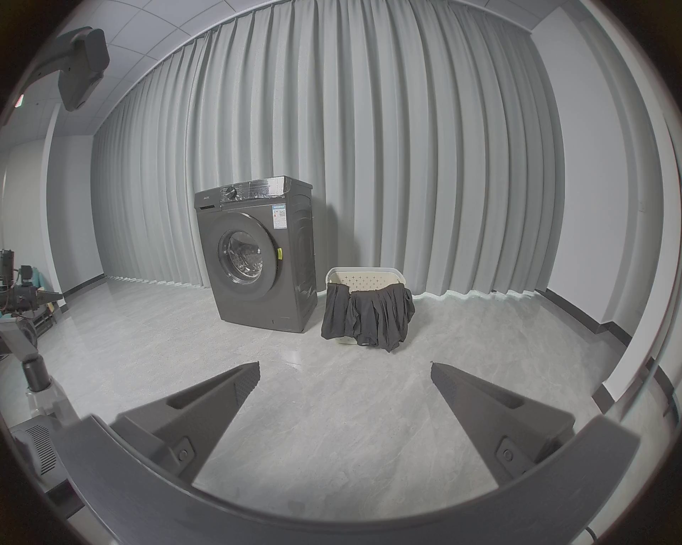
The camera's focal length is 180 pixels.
Estimate the distance from the camera to the surface at (x=421, y=151). Answer in a sentence.

From where the picture was taken, the surface at (x=421, y=151) is about 109.0 cm away.

Is the surface at (x=250, y=122) nearer to the point the photo was taken from than the surface at (x=254, y=221)? Write 1 for yes and 0 for no.

0

From where this photo was taken, how far away is the surface at (x=247, y=230)? Answer in a sentence.

The estimated depth of the surface at (x=247, y=230) from the camera is 82.8 cm.

Are the camera and the surface at (x=300, y=298) more than 69 cm apart? Write 1 for yes and 0 for no.

1

How much distance separates the camera from the surface at (x=423, y=224)? Answer in a sentence.

The surface at (x=423, y=224) appears at a camera distance of 123.6 cm.

Distance of the surface at (x=215, y=242) from the lens? Answer in a sentence.

From the viewpoint of this photo, the surface at (x=215, y=242) is 89.0 cm away.

Straight-line distance, the surface at (x=254, y=221) to the surface at (x=300, y=298)? Answer in a sentence.

distance from the surface at (x=254, y=221) to the surface at (x=300, y=298) is roughly 47.5 cm

Please give distance of the surface at (x=421, y=151) from the surface at (x=250, y=122). Answer in a sentence.

In the real scene, the surface at (x=421, y=151) and the surface at (x=250, y=122) are separated by 135.1 cm, point to point.

